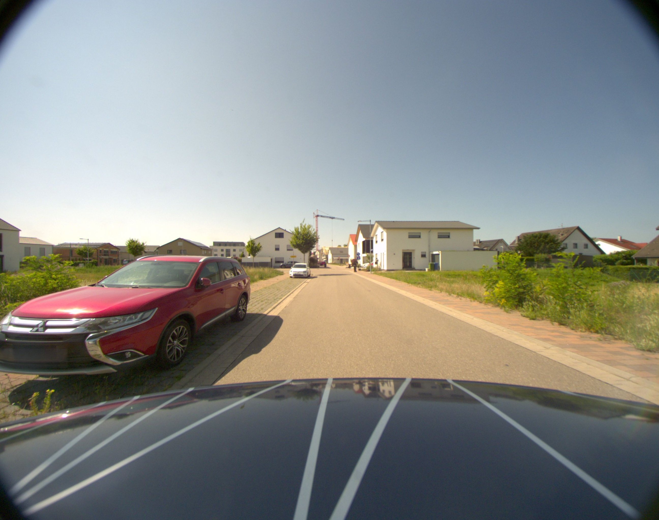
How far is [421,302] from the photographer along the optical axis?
8991 millimetres

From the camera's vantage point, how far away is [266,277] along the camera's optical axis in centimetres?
2102

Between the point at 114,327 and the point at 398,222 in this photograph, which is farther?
the point at 398,222

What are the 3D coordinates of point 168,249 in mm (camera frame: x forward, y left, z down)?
(76284, 53543, -4303)

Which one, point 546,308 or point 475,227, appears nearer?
point 546,308

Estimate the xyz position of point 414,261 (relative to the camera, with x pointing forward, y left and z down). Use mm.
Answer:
(31434, -11384, -85)

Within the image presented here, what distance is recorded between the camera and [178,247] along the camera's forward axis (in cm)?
7676

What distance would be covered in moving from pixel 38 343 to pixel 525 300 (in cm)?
938

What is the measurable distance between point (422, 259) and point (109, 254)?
9834 cm

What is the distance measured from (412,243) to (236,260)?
144 feet

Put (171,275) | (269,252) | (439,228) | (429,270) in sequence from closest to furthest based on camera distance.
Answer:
(171,275) < (429,270) < (439,228) < (269,252)

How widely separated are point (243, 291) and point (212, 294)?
5.53 ft

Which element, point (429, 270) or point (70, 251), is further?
point (70, 251)

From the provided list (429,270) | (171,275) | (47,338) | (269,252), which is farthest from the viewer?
(269,252)

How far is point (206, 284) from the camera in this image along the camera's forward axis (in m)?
5.03

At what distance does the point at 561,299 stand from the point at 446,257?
24.1 m

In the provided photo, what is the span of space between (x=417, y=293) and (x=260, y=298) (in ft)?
24.2

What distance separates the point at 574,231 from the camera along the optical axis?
55443mm

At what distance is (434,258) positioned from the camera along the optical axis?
99.3 feet

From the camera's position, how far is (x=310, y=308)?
8.41 meters

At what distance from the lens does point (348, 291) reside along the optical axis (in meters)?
13.0

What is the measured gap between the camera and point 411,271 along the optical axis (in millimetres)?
29297

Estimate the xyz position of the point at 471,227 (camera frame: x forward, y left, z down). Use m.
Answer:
(30.97, -18.83, -4.75)
